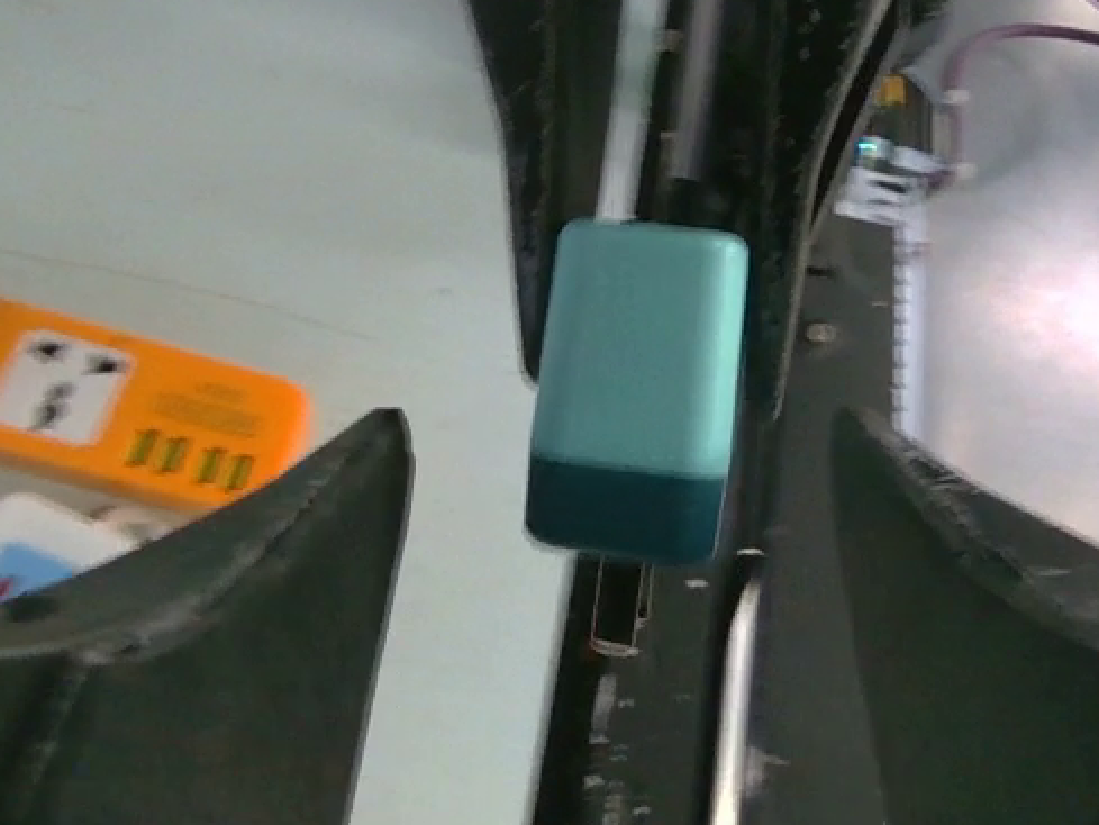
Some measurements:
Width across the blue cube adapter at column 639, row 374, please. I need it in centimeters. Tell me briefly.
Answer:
2.5cm, roughly.
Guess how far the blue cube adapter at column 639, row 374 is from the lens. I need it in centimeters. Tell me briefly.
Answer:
Roughly 11.9cm.
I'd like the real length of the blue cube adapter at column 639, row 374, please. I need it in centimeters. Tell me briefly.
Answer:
Probably 4.2cm.
